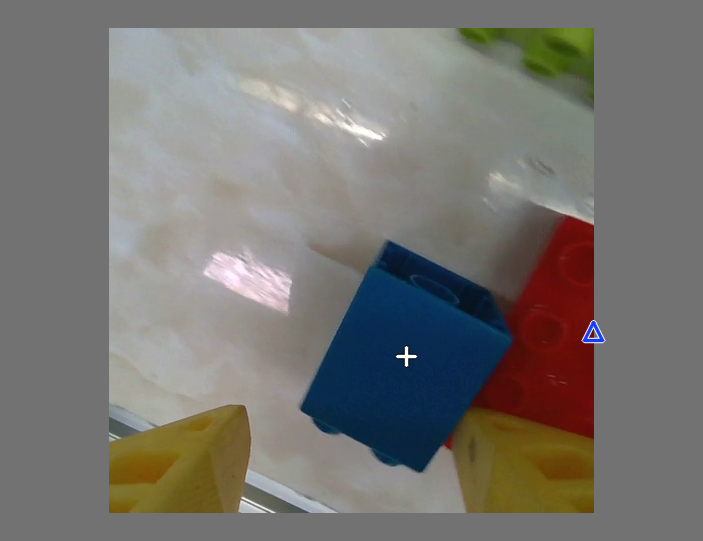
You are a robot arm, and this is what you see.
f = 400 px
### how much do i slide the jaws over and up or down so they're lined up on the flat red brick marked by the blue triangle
Right: 5.2 cm, up: 2.4 cm

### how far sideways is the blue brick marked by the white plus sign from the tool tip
Right: 1.0 cm

